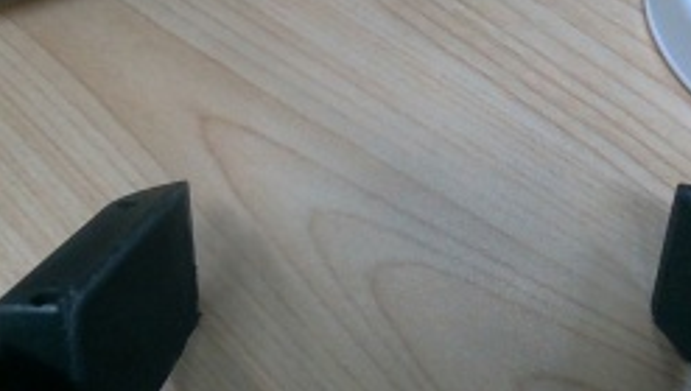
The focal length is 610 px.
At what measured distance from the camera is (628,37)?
0.418 feet

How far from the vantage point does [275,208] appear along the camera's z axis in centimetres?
11.2

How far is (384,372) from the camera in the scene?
9.7cm

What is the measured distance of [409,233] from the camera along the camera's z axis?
0.355ft

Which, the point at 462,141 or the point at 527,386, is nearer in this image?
the point at 527,386

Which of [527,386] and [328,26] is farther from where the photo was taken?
[328,26]

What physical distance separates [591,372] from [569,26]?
0.074 metres

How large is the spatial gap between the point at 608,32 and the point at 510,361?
2.98 inches

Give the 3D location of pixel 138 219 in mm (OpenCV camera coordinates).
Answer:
(-26, 3, 78)

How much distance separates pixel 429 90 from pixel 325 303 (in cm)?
4.9

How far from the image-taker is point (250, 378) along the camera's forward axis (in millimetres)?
98

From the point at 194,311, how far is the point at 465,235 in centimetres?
4.8

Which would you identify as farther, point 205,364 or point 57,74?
point 57,74

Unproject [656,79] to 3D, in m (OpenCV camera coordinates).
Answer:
(0.064, -0.024, 0.122)

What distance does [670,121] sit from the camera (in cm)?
11.7

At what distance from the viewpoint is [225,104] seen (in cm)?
12.3

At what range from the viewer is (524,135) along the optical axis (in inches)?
4.60

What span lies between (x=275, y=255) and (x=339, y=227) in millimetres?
12

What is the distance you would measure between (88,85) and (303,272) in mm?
62

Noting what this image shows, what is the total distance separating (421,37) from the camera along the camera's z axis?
0.129 meters

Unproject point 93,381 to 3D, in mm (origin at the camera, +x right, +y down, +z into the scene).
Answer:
(-26, 19, 64)
